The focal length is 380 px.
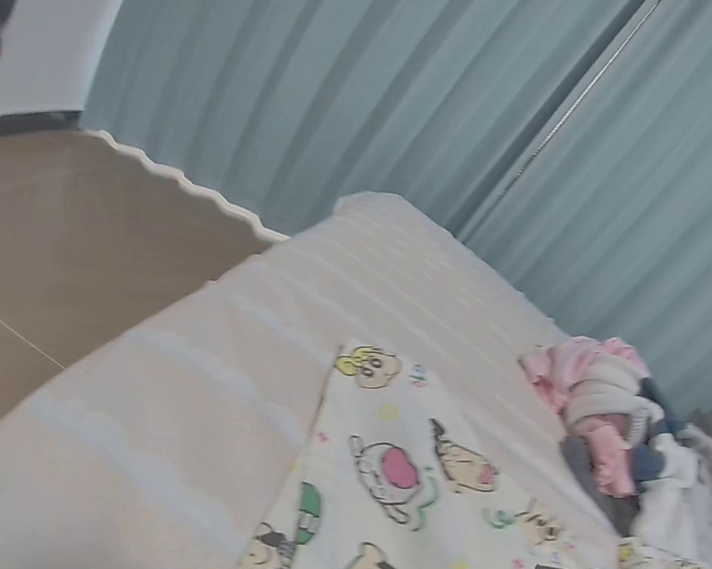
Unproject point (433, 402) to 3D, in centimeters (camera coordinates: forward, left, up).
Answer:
(25.3, -5.5, -8.1)

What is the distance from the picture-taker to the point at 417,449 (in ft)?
0.664

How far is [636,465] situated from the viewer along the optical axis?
0.336m

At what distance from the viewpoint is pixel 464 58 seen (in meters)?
1.199

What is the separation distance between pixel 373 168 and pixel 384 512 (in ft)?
4.333

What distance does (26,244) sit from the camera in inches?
29.94

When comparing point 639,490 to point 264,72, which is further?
point 264,72

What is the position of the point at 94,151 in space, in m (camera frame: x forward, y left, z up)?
(1.360, 1.023, 0.585)

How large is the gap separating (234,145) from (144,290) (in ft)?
2.611

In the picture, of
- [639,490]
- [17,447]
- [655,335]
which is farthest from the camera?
[655,335]

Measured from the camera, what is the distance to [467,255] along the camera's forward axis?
103.9 centimetres

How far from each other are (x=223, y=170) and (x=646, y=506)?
63.19 inches

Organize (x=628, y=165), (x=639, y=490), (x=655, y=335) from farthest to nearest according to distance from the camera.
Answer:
(x=655, y=335)
(x=628, y=165)
(x=639, y=490)

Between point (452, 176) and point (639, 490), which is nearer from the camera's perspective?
point (639, 490)

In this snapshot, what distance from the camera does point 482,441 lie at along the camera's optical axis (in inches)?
11.87

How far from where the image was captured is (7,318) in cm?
57.4

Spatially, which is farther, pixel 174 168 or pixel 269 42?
pixel 174 168

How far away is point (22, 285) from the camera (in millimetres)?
660

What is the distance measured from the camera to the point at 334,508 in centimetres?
16.5

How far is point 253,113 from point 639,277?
157.3 cm

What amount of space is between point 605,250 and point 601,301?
20.4cm

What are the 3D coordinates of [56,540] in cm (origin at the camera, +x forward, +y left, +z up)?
(8.8, 10.5, -8.0)

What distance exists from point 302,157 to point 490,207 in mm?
690
